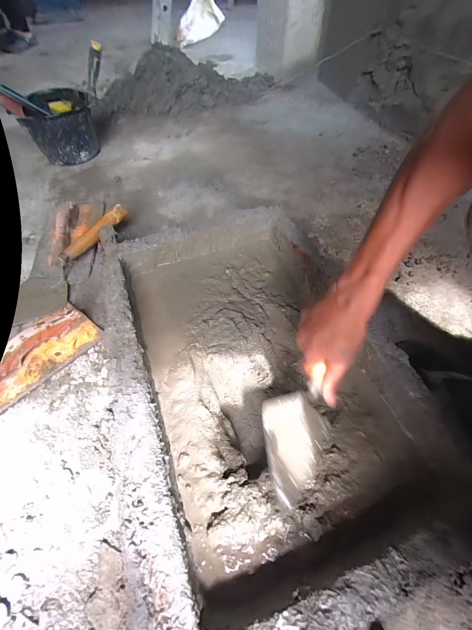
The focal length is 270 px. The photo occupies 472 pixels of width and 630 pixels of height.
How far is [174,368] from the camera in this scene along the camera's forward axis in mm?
492

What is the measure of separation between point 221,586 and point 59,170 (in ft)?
4.29

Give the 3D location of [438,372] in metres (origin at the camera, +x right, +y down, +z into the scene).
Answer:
(0.368, 0.104, 0.494)

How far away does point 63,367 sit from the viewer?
1.769ft

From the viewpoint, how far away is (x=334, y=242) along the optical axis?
29.62 inches

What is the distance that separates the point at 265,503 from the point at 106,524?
0.24 meters

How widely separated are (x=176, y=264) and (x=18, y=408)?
1.379 ft

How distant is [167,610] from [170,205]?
90.6 centimetres

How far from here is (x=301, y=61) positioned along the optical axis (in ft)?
4.75

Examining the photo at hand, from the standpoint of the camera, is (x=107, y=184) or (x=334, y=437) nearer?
(x=334, y=437)

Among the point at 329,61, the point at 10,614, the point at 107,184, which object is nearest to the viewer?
the point at 10,614

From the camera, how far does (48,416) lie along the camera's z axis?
0.50 meters

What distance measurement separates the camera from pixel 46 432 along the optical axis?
1.577 ft

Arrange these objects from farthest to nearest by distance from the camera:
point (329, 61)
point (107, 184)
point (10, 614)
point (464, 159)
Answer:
1. point (329, 61)
2. point (107, 184)
3. point (10, 614)
4. point (464, 159)

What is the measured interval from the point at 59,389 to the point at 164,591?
0.39m

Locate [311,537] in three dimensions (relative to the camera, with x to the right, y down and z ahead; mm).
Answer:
(95, 280, 343)

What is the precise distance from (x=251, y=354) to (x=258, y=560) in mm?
303

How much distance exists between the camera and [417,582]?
28.9cm

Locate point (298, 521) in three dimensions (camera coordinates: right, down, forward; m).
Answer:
(0.081, 0.268, 0.354)

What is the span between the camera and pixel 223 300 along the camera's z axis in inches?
23.25

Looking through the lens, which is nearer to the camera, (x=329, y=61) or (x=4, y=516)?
(x=4, y=516)

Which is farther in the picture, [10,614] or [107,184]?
[107,184]

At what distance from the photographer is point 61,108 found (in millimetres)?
1033
